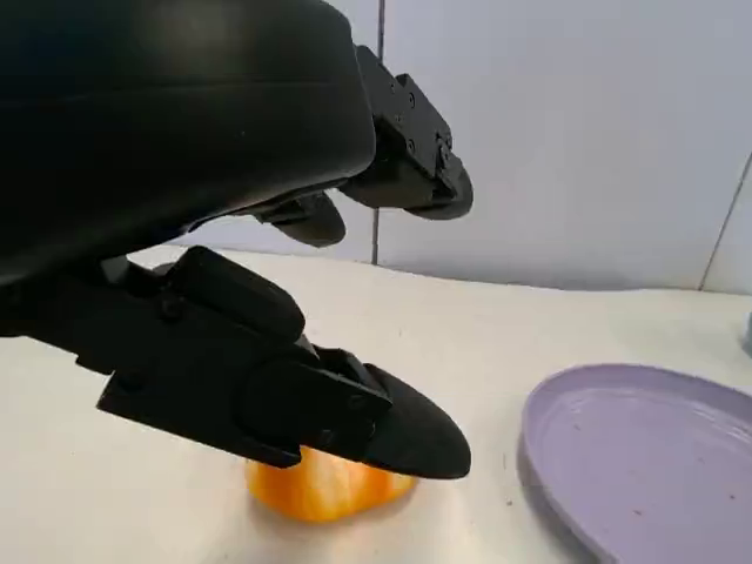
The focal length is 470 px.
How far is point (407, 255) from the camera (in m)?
0.602
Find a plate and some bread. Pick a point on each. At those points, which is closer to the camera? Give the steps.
Plate: pixel (646, 471), depth ≈ 29.4 cm
Bread: pixel (323, 491), depth ≈ 24.5 cm
Compare the depths: 24.5 < 29.4
Closer: bread
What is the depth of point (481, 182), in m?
0.542
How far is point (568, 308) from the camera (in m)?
0.529
